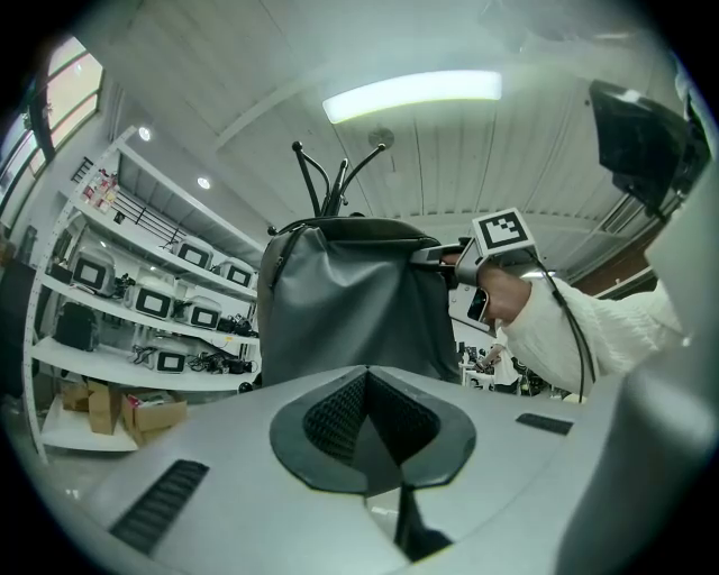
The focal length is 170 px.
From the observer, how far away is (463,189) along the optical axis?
1638 millimetres

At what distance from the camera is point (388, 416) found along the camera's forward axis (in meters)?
0.085

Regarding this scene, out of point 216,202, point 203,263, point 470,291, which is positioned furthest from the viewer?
point 216,202

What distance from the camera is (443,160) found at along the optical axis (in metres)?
1.360

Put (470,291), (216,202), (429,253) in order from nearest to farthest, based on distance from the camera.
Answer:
(470,291), (429,253), (216,202)

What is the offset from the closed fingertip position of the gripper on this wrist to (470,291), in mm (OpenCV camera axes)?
(127, -48, 80)

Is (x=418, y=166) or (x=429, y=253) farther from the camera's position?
(x=418, y=166)

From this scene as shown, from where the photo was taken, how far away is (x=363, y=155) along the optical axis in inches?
57.13

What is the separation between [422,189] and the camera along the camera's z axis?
175.8cm

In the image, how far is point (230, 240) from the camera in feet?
4.289

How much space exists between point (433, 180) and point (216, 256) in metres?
2.318

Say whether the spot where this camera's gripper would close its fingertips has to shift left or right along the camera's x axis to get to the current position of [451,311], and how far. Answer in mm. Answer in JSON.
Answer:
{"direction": "right", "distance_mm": 107}

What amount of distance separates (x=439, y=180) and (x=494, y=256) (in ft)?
6.452

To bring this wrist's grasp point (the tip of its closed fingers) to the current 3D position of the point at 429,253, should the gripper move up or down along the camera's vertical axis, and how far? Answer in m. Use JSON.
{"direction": "up", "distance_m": 0.107}

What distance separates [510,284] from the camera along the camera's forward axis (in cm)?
16.2

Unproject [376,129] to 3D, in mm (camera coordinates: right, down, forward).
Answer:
(108, -1128, 951)

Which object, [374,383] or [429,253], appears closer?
[374,383]

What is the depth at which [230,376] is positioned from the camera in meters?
1.228

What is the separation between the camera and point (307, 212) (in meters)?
2.378

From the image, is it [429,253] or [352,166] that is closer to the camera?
[429,253]

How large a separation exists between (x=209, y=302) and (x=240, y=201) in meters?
1.665

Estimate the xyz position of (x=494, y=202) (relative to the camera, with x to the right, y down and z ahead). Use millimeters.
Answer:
(1679, -1068, 1686)

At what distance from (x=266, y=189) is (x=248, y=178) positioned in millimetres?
284

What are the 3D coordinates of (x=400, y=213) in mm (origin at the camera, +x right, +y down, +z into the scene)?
(537, -1019, 2218)

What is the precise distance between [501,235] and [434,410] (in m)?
0.205

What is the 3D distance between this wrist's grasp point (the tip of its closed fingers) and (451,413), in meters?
0.061

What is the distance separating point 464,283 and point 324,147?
1.898 m
